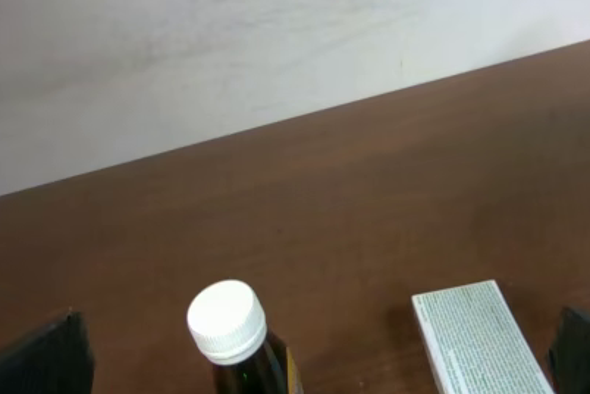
[request] which object is farther from the fingertips, the bottle or the white-and-green cardboard box at x=492, y=384? just the name please.
[reply] The white-and-green cardboard box
[request] The white cap at x=225, y=312 is fixed in place; which horizontal direction should the white-and-green cardboard box at x=492, y=384 be shifted to reach it?
[reply] Left
[request] Moving the gripper 2.9 centimeters ahead, are its fingertips left short of the white cap at x=225, y=312? Write 1 for yes and 0 for no.
[reply] 1
[request] For reaching the white-and-green cardboard box at x=492, y=384, does the white cap at x=225, y=312 go up or down in the picture?
[reply] Down
